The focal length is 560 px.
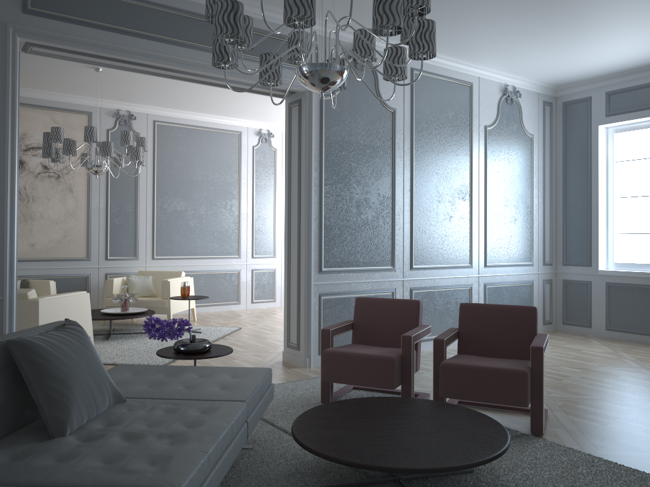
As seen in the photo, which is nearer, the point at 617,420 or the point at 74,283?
the point at 617,420

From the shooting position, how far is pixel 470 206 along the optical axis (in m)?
5.56

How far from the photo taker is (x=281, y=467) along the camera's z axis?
8.06ft

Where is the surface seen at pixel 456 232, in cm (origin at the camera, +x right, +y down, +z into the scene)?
(127, -1, 544)

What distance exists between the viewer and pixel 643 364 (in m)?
4.61

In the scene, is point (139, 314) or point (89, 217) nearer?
point (139, 314)

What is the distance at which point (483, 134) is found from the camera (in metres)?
5.69

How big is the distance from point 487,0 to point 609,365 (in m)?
3.03

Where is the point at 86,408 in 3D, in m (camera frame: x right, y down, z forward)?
(-0.81, 0.60, 1.92)

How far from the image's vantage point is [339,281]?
4.62 meters

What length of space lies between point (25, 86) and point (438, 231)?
4910 mm

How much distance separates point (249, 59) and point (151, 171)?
3706 mm

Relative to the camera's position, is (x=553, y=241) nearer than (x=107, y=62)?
No

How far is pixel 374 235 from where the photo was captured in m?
4.84

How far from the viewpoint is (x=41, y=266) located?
663 centimetres

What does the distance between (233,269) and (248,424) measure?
594cm

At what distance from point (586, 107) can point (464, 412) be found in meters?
4.77

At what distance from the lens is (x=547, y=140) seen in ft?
20.8

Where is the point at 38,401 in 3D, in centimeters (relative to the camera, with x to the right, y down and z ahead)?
(-91, 53, 179)

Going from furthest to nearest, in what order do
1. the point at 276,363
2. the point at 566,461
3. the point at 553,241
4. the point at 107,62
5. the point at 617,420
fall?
the point at 553,241, the point at 276,363, the point at 107,62, the point at 617,420, the point at 566,461

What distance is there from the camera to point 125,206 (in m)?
7.20

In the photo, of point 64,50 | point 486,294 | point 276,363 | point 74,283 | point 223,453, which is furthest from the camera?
point 74,283

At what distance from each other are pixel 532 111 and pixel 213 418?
5348mm
